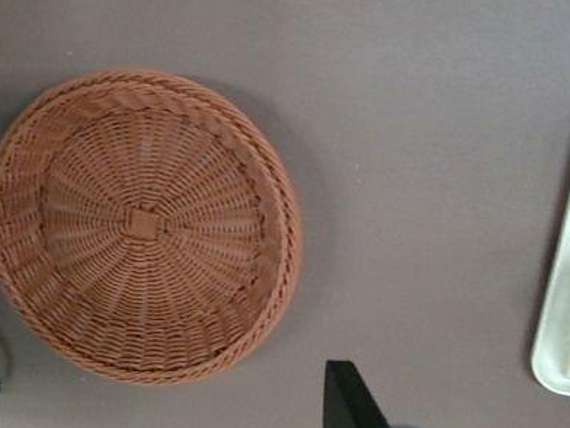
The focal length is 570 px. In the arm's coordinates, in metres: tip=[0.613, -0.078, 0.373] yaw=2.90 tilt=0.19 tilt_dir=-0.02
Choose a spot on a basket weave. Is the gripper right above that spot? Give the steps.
Basket weave: pixel (144, 220)
Spot straight below the gripper: (257, 167)
Error right in the picture ≈ -0.108 m
Error up in the picture ≈ -0.058 m
Picture right, in the arm's axes = (cos(yaw), sin(yaw)) = (cos(2.90), sin(2.90)) = (-0.971, 0.239)
Picture up, in the arm's axes = (-sin(yaw), cos(yaw)) = (-0.239, -0.971)
Move = error right × picture right + error up × picture up = -0.108 × (-0.971, 0.239) + (-0.058) × (-0.239, -0.971) = (0.119, 0.031) m
Target = tip + move = (0.613, -0.078) + (0.119, 0.031) = (0.732, -0.047) m
Distance to move = √(0.119² + 0.031²) = 0.123 m
Lined up (within 0.02 m)? 0.123 ≥ 0.02, so no
